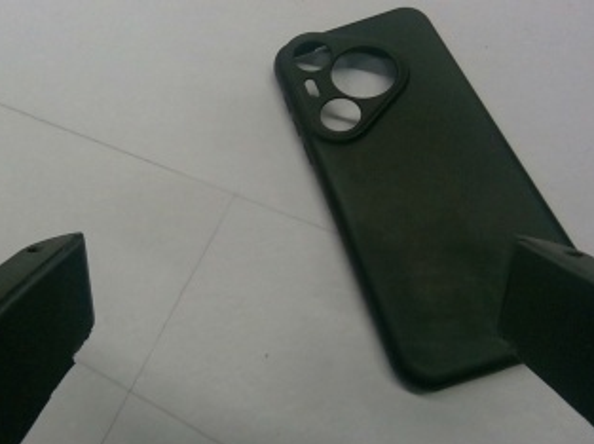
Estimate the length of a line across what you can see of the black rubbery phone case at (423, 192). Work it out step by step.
Real span ≈ 7.6 cm
Opposite edges: (338, 227), (514, 156)
Span in pixels = √((514 - 338)² + (227 - 156)²) = 190 px
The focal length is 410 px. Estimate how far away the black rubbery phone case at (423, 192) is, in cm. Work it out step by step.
Distance from the camera = focal length × real span / span in pixels = 410 × 7.6 / 190 = 16.4 cm
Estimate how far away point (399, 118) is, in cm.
17.8
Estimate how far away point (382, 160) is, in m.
0.172
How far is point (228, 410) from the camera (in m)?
0.155
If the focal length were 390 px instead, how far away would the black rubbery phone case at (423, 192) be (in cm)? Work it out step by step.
Distance from the camera = focal length × real span / span in pixels = 390 × 7.6 / 190 = 15.6 cm
